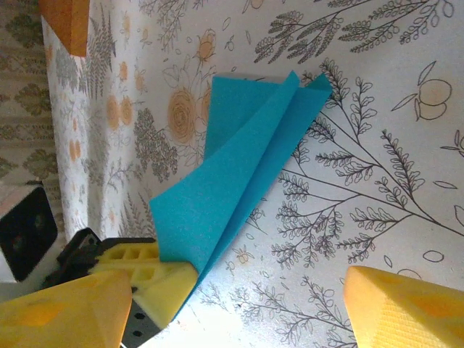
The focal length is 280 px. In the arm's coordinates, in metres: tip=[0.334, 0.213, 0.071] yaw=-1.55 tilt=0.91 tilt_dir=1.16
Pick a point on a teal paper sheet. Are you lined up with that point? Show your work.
Teal paper sheet: at (259, 119)
Where the gripper would land, going straight down: (331, 240)
Offset right in the image ≈ -0.025 m
Offset up in the image ≈ 0.057 m
Image right, in the arm's axes = (cos(yaw), sin(yaw)) = (cos(-1.55), sin(-1.55)) = (0.021, -1.000)
Image up, in the arm's axes = (-sin(yaw), cos(yaw)) = (1.000, 0.021)
Move = offset right × image right + offset up × image up = -0.025 × (0.021, -1.000) + 0.057 × (1.000, 0.021) = (0.056, 0.026) m
Target = tip + move = (0.334, 0.213) + (0.056, 0.026) = (0.390, 0.239) m
Distance to move = √(0.056² + 0.026²) = 0.062 m
Lined up (within 0.02 m)? 0.062 ≥ 0.02, so no
